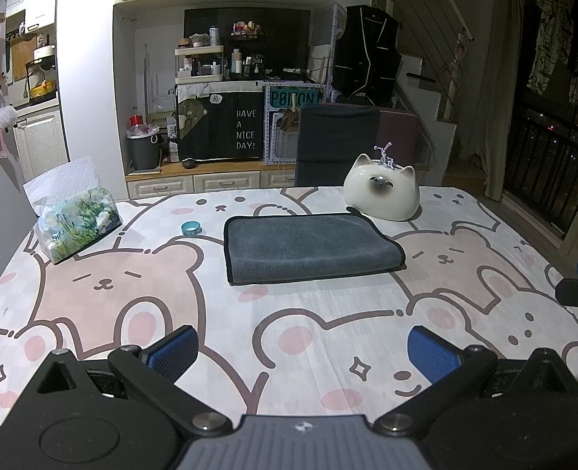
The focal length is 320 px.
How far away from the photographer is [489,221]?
72.0cm

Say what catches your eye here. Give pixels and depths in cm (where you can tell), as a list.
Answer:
- white cat-shaped ceramic (382, 198): 65.6 cm
- counter (312, 319): 43.2 cm
- tissue pack (75, 216): 51.9 cm
- grey towel (310, 248): 55.4 cm
- small teal ring (190, 228)

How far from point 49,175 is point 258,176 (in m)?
1.842

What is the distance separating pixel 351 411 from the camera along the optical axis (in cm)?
31.4

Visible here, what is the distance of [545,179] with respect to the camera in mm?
2214

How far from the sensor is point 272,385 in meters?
0.341

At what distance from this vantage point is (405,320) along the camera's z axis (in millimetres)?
436

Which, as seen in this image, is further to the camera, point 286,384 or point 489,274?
point 489,274

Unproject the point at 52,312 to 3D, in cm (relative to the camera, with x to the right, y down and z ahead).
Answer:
(-37.9, 11.6, 39.3)

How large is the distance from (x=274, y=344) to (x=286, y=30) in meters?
2.424

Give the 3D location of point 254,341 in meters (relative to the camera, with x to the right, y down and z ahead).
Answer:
(-0.045, 0.137, 0.396)

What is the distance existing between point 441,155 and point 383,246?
235.7 centimetres

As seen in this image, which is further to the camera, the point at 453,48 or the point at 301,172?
the point at 453,48

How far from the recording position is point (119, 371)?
0.077 metres

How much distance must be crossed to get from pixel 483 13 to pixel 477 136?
53.30 inches

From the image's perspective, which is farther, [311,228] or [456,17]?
[456,17]

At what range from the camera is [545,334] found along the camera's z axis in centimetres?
39.6

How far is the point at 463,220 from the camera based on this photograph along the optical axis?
0.706 meters
